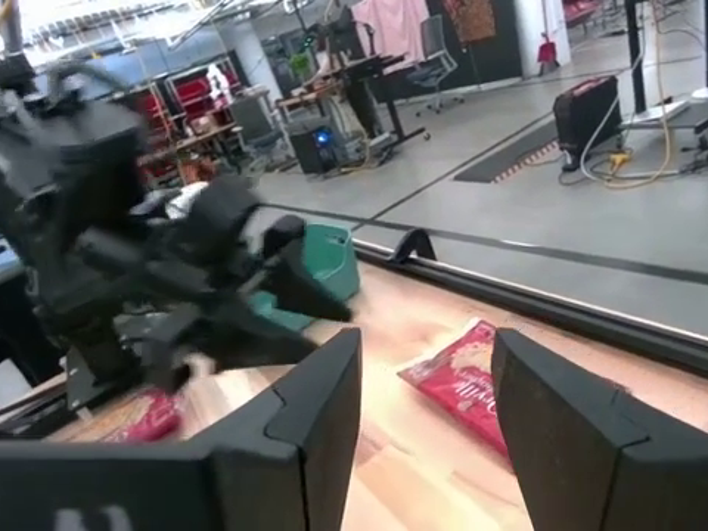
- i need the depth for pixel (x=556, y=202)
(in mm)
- That's 2625 millimetres.
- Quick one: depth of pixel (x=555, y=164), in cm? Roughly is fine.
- Maybe 311 centimetres.
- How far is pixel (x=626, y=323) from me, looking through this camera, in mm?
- It's 391 millimetres away.
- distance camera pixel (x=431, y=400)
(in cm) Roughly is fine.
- It's about 42 centimetres away.
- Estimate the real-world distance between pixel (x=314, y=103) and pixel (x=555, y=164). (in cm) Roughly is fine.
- Just about 280 centimetres.
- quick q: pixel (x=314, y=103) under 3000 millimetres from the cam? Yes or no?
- no
